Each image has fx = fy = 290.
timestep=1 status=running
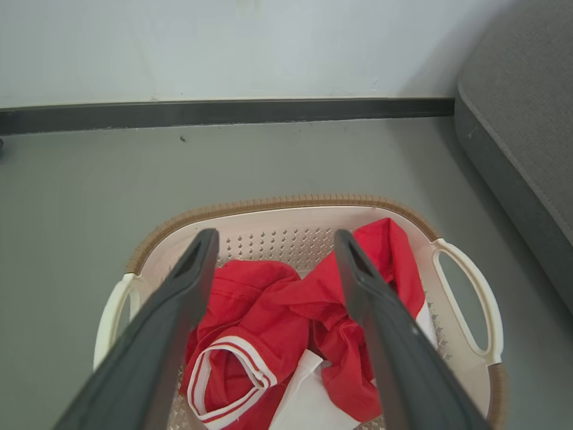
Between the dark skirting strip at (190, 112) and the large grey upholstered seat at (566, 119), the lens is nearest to the large grey upholstered seat.
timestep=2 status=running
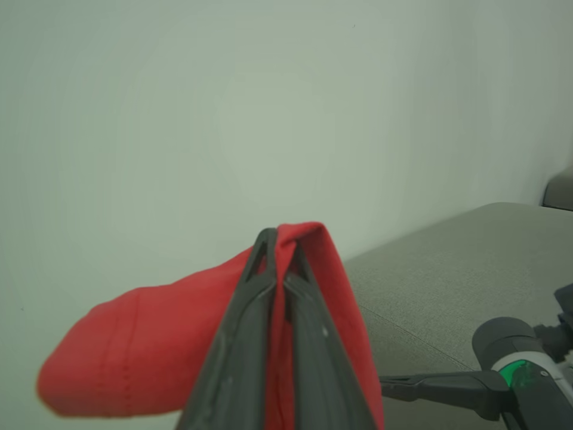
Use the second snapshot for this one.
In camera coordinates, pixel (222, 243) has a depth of 0.57 m.
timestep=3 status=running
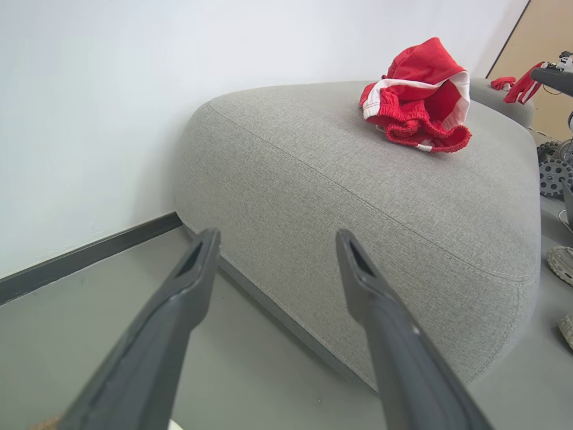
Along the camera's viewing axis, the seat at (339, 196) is 0.35 m out.
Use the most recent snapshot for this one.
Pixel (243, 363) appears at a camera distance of 0.48 m.
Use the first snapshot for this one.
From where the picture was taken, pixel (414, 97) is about 0.60 m away.
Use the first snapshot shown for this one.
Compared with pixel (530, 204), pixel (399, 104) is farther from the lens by 0.17 m.
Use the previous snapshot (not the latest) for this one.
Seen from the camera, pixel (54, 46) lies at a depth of 0.35 m.
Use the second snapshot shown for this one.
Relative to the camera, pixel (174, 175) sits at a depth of 0.48 m.
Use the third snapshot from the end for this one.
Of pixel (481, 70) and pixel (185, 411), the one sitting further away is pixel (481, 70).
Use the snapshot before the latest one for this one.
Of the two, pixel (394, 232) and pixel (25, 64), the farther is pixel (394, 232).
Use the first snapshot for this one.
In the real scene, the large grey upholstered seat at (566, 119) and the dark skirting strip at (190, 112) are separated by 0.55 m, point to point.
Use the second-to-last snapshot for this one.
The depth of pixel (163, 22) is 0.41 m.
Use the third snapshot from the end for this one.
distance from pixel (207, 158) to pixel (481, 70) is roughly 0.47 m
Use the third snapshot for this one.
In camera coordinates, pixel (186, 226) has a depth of 0.53 m.
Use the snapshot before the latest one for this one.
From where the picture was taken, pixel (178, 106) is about 0.45 m away.
